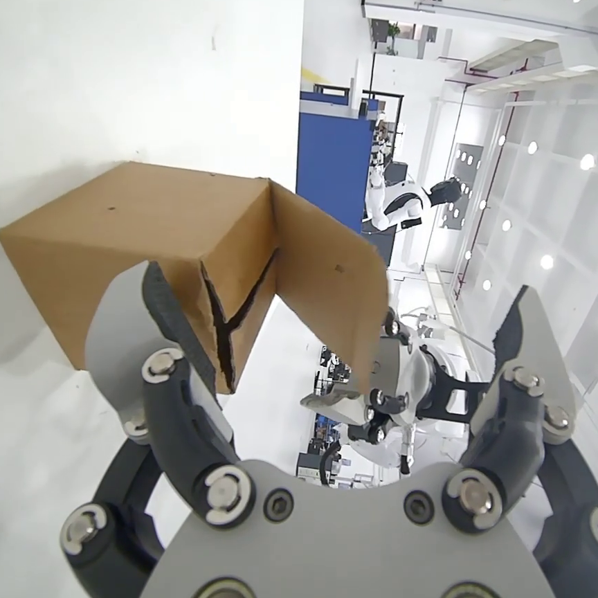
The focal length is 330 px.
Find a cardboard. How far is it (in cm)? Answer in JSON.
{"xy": [230, 243], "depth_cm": 14.2}
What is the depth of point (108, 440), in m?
0.193
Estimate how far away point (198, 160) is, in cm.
25.5
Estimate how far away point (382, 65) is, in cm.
665.4
